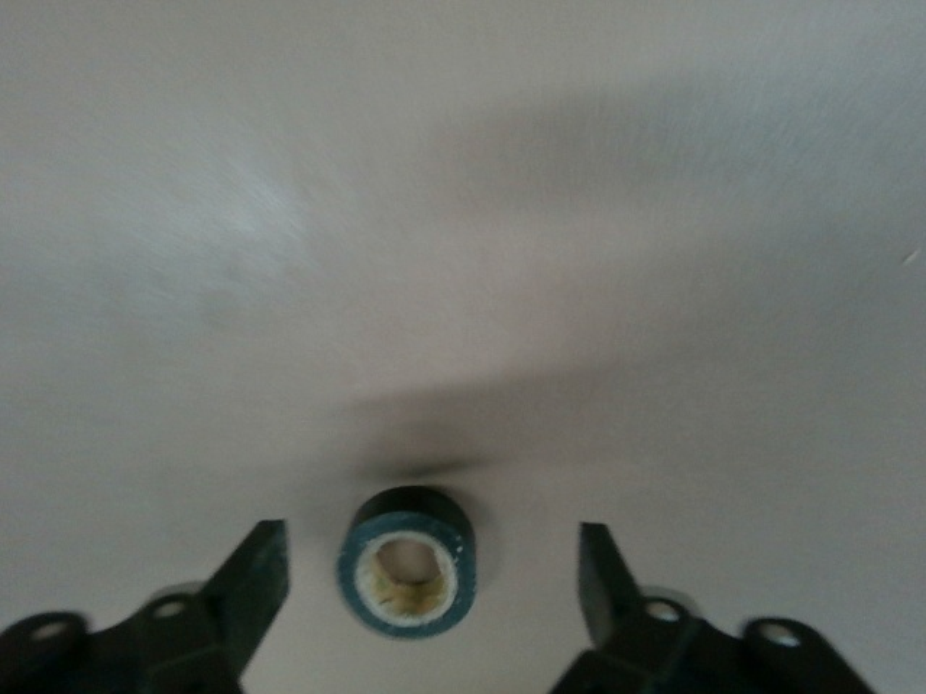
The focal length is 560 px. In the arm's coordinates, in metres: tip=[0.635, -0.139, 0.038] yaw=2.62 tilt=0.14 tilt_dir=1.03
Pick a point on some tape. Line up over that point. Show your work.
Tape: pixel (407, 563)
Where the gripper would land: (436, 523)
Error right in the image ≈ -0.013 m
Error up in the image ≈ -0.026 m
Image right, in the arm's axes = (cos(yaw), sin(yaw)) = (cos(2.62), sin(2.62)) = (-0.867, 0.498)
Image up, in the arm's axes = (-sin(yaw), cos(yaw)) = (-0.498, -0.867)
Move = error right * image right + error up * image up = -0.013 * (-0.867, 0.498) + (-0.026) * (-0.498, -0.867) = (0.024, 0.016) m
Goal = tip + move = (0.635, -0.139) + (0.024, 0.016) = (0.659, -0.123) m
Distance to move = sqrt(0.024^2 + 0.016^2) = 0.029 m
Already lined up (within 0.02 m)? 0.029 >= 0.02, so no
